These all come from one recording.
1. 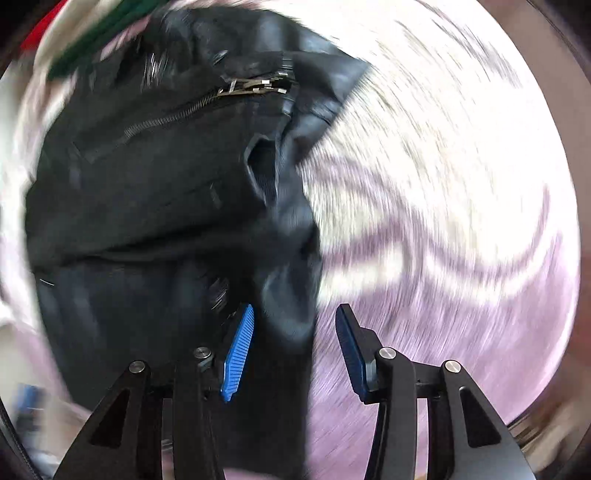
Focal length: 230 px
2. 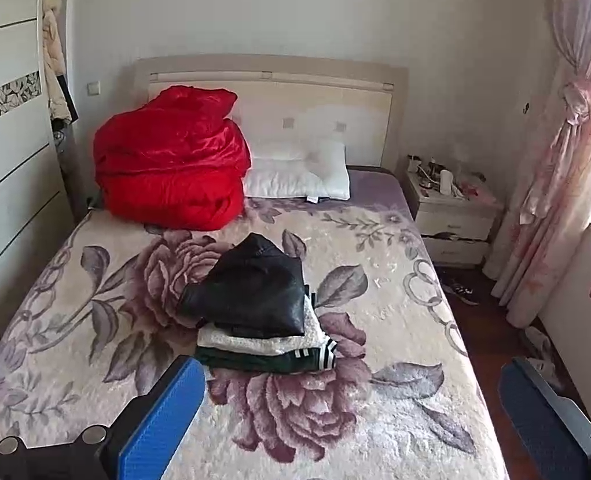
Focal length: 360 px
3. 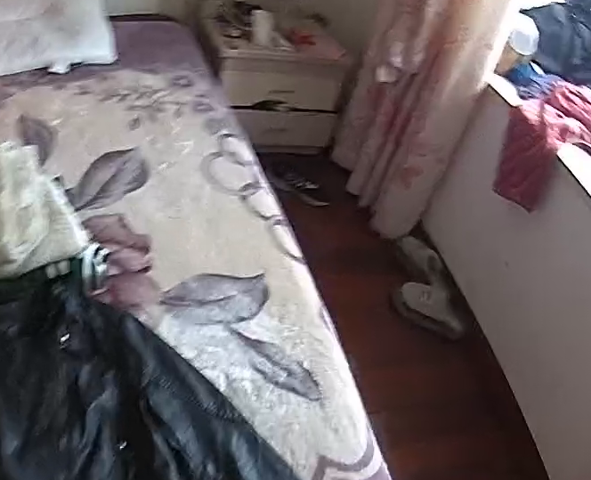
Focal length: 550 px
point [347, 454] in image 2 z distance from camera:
781 millimetres.
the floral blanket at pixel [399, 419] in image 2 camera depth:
855 millimetres.
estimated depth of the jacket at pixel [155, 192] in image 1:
113 millimetres.
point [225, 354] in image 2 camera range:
988 millimetres.
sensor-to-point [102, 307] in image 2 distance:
1240 millimetres.
